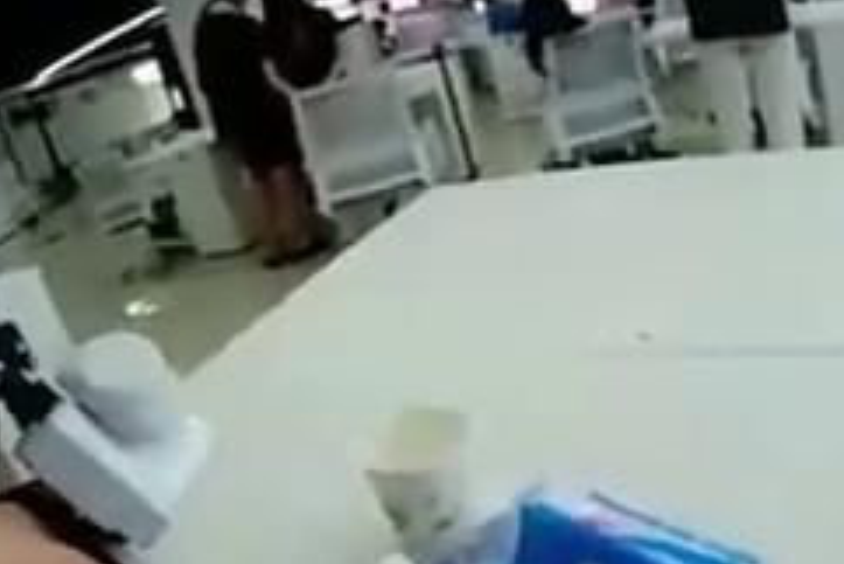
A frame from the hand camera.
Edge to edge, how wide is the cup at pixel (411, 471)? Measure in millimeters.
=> 54 mm
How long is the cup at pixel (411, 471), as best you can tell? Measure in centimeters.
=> 8 cm
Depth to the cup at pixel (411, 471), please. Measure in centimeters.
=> 45 cm
